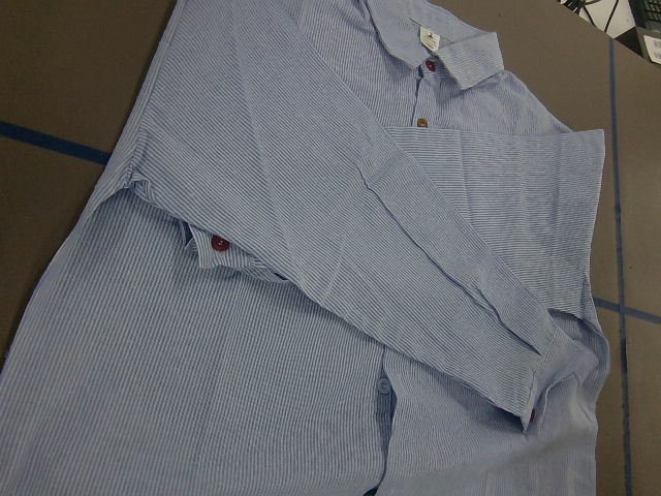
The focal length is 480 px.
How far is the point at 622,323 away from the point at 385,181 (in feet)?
1.175

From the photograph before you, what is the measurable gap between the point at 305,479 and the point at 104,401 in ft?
0.498

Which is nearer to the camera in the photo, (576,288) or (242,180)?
(242,180)

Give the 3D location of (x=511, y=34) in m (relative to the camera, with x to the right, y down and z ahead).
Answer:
(0.220, -0.263, 0.583)

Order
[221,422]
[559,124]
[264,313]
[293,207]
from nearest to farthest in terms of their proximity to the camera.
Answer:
[221,422], [264,313], [293,207], [559,124]

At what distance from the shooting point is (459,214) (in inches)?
18.69

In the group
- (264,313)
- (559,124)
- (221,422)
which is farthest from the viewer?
(559,124)

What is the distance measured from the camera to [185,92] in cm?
37.1

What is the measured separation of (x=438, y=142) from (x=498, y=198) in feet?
0.298

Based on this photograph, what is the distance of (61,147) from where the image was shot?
324 mm

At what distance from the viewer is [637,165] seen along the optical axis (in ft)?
2.151

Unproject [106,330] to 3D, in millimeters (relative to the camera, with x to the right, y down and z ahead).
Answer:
(-146, 52, 313)

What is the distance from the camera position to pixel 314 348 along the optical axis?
0.379 meters

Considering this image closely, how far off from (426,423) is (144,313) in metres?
0.245

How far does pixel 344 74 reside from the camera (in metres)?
0.450

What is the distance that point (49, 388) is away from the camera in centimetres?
29.2

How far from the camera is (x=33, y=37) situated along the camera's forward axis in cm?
32.9

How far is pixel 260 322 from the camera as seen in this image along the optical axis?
364 mm

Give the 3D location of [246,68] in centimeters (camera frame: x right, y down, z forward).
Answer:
(-7.1, -15.2, 40.1)

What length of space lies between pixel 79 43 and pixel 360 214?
0.251 m

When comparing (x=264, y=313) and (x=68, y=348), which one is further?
(x=264, y=313)

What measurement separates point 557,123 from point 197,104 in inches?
17.18

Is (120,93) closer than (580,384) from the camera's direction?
Yes
